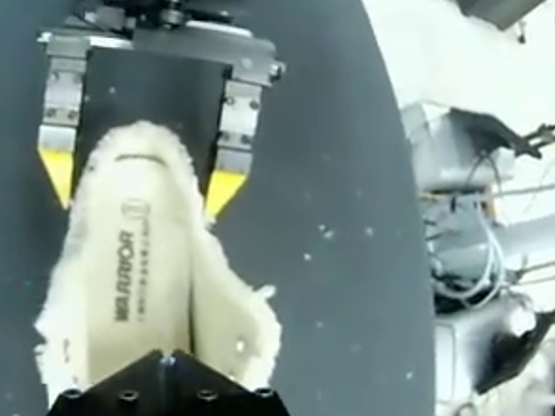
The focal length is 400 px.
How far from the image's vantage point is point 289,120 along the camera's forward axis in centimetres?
31.0

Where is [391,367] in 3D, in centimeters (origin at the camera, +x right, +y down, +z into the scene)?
(10.2, 12.9, 30.7)

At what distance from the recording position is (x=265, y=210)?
0.928 ft

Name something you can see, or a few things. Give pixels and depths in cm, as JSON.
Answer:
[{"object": "shoe", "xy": [138, 288], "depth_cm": 21.1}]

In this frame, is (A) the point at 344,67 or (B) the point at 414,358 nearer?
(B) the point at 414,358

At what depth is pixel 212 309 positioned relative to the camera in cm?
16.2

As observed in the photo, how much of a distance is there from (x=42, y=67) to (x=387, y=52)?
1.517 metres

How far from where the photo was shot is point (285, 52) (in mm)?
327

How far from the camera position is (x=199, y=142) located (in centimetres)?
27.3

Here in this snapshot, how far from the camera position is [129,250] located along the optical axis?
0.212m

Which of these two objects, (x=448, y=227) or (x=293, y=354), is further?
(x=448, y=227)

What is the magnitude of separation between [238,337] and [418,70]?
167.8 cm

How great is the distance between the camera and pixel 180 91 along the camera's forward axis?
27.6 centimetres

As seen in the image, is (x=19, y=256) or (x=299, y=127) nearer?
(x=19, y=256)

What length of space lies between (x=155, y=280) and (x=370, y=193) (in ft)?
0.636

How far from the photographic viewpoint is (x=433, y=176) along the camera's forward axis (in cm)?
99.5

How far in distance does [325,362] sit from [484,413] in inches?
40.71

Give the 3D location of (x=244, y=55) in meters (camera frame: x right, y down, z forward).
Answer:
(-0.015, -0.082, 0.205)
